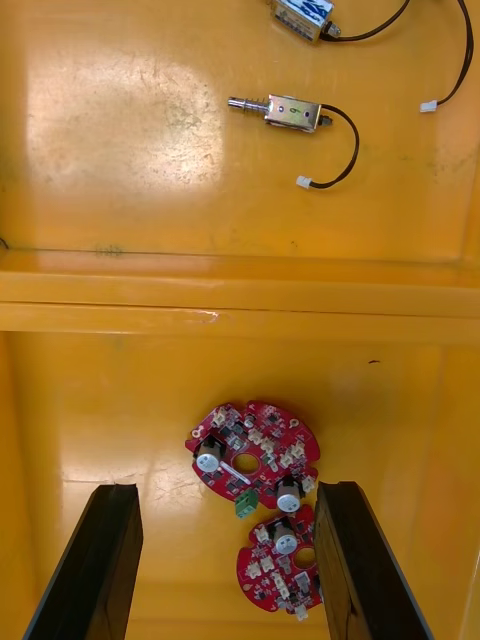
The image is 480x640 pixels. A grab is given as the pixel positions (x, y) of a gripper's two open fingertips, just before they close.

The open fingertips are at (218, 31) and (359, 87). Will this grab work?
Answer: No

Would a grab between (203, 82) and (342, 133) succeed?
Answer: Yes

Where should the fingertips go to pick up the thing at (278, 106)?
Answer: [[264, 144], [280, 79]]

